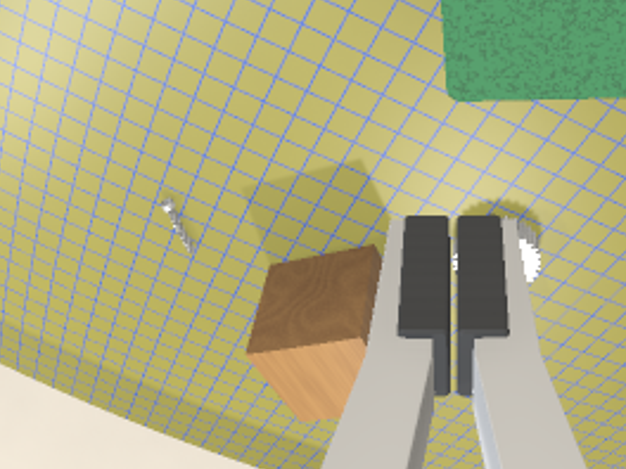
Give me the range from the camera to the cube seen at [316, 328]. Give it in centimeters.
24.8 centimeters.
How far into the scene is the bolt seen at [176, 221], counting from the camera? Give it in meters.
0.271 meters.
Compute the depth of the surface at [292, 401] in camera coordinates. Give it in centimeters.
26.9 centimeters.
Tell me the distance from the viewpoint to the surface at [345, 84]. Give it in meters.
0.222 meters.
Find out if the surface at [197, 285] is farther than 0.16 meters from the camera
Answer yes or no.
Yes.
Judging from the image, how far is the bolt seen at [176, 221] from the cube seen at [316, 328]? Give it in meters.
0.063 meters.
